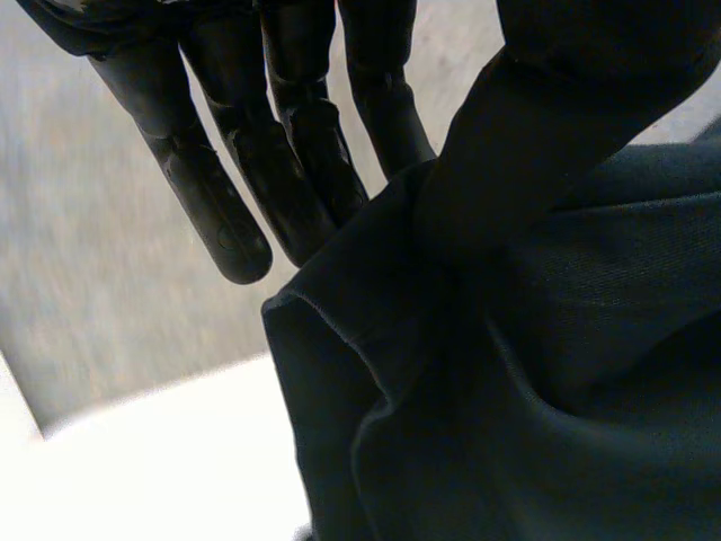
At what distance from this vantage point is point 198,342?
711mm

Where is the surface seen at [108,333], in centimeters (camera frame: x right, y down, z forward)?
(-38.6, 9.0, 67.1)

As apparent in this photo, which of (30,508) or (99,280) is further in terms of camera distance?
(99,280)

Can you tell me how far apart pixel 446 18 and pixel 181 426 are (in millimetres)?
740

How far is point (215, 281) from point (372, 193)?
293mm

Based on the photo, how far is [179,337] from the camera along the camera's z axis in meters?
0.70

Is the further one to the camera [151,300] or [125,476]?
[151,300]

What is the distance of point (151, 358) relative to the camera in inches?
27.40

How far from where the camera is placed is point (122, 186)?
636mm

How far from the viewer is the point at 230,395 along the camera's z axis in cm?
64.4

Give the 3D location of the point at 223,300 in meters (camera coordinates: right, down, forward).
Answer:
(-0.221, 0.042, 0.709)

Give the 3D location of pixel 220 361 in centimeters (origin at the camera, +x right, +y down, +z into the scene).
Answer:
(-23.2, 14.3, 72.6)

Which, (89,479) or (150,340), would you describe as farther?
(150,340)

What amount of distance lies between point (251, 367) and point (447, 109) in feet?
1.77

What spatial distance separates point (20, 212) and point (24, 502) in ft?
1.22

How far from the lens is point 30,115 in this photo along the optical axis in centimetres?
58.9

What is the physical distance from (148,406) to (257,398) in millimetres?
181

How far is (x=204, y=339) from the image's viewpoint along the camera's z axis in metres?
0.71

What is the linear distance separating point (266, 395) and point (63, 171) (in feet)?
1.39

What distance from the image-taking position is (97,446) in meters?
0.59

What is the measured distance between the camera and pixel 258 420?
56.9 centimetres
